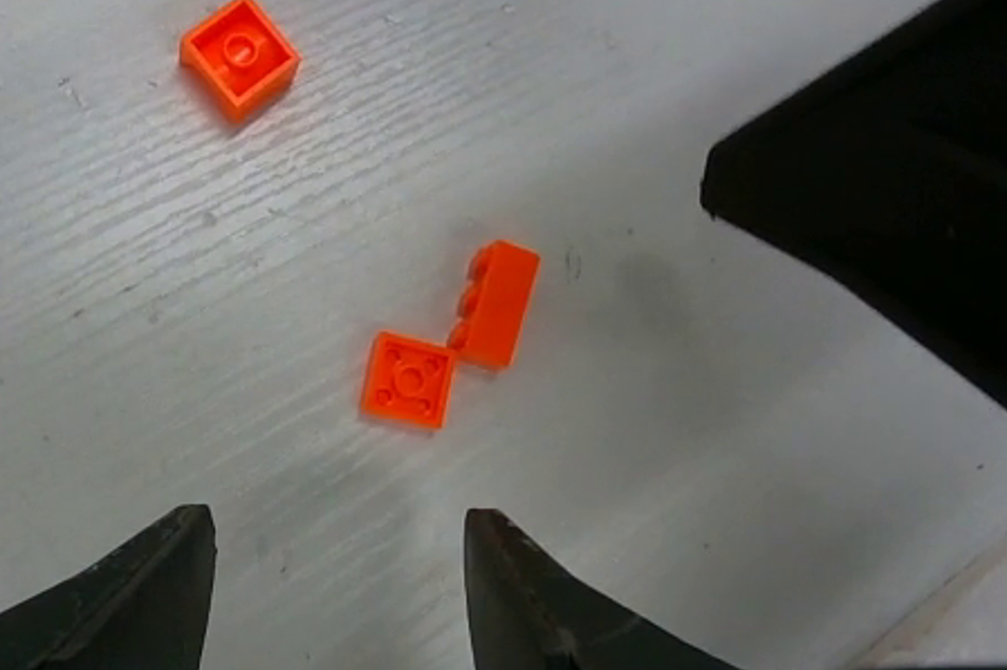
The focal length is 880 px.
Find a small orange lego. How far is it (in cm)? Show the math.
Position in the image: (236, 50)
Endpoints: (209, 20), (272, 98)
Apparent size = √((272 − 209)² + (98 − 20)²) = 100 px
Actual size ≈ 1.7 cm
Distance from the camera = focal length × actual size / apparent size = 880 × 1.7 / 100 = 15.0 cm
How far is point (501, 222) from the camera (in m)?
0.18
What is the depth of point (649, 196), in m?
0.19
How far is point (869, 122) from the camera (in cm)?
12.3
